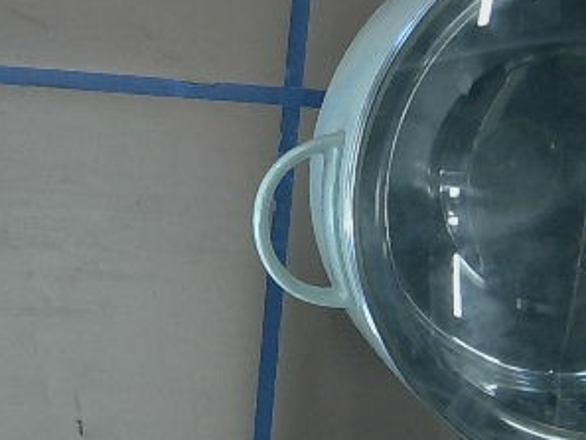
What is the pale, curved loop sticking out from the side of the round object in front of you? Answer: A handle
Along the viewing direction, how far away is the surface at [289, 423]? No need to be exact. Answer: Seen from the camera, the surface at [289, 423] lies at a depth of 52 centimeters.
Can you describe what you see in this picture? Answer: A pale, round pot with a looped handle and a clear lid sits on a grey surface marked with crossing strips of blue tape.
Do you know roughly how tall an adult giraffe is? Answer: About 5 metres
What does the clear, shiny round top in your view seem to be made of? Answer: Glass
